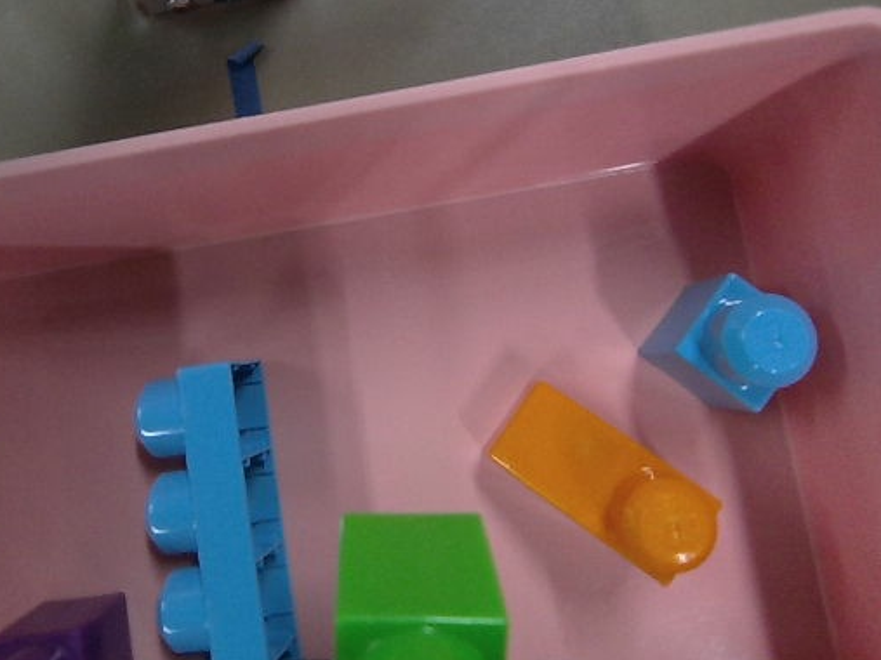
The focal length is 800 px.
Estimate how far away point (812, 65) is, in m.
0.214
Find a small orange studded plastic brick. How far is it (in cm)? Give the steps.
Position in the image: (569, 455)
Opposite edges: (513, 415), (708, 554)
Span in the image = sqrt((708 - 513)^2 + (554 - 415)^2) = 239 px
True span ≈ 6.9 cm
Depth = focal length * true span / span in the image = 800 * 6.9 / 239 = 23.1 cm
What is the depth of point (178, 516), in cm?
26.5
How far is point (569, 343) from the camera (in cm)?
28.7
